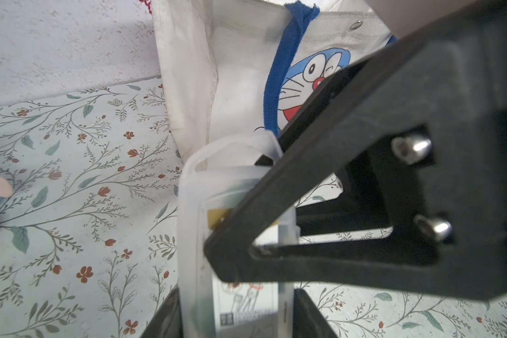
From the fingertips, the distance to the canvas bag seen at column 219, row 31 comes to 0.175 m.
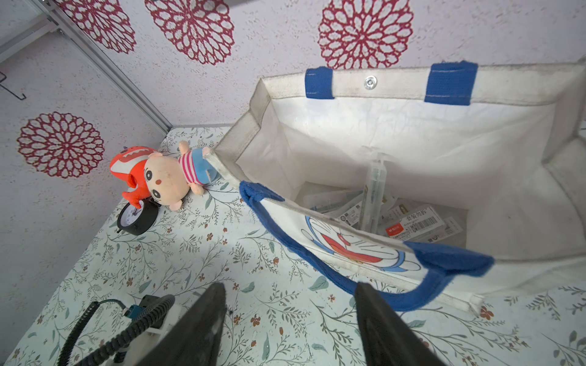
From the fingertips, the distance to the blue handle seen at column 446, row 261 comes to 0.099 m.
